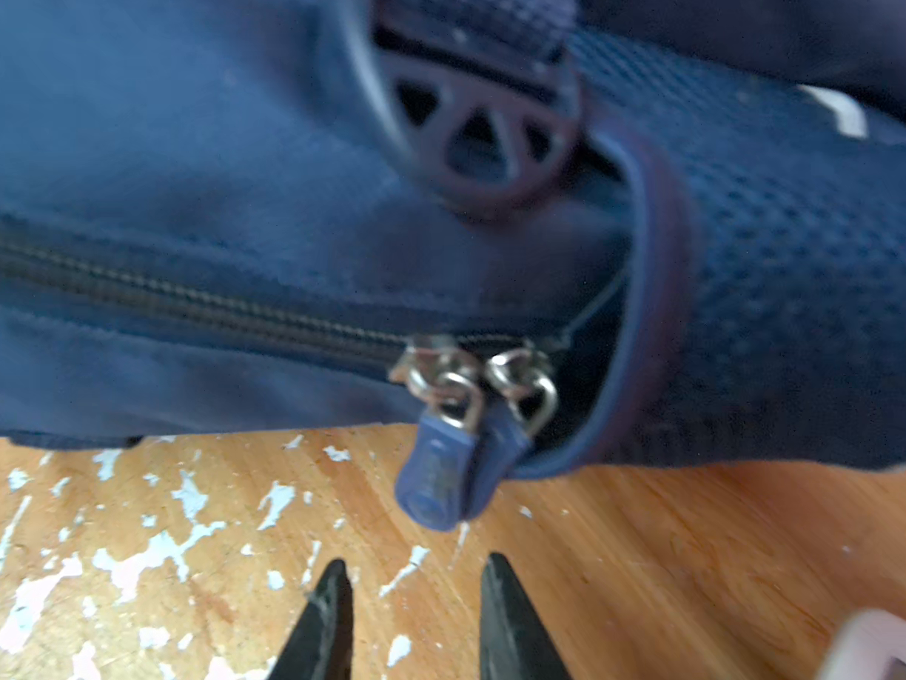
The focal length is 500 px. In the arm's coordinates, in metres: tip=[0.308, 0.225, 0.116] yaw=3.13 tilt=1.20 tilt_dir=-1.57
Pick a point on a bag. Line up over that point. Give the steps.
Bag: at (167, 155)
Where the gripper would land: (416, 664)
Error right in the image ≈ -0.027 m
Error up in the image ≈ 0.028 m
Image right, in the arm's axes = (cos(yaw), sin(yaw)) = (cos(3.13), sin(3.13)) = (-1.000, 0.012)
Image up, in the arm's axes = (-sin(yaw), cos(yaw)) = (-0.012, -1.000)
Move = error right × image right + error up × image up = -0.027 × (-1.000, 0.012) + 0.028 × (-0.012, -1.000) = (0.027, -0.028) m
New position = tip + move = (0.308, 0.225) + (0.027, -0.028) = (0.335, 0.197) m
Distance to move = √(0.027² + (-0.028)²) = 0.039 m
Already lined up (within 0.02 m)? 0.039 ≥ 0.02, so no
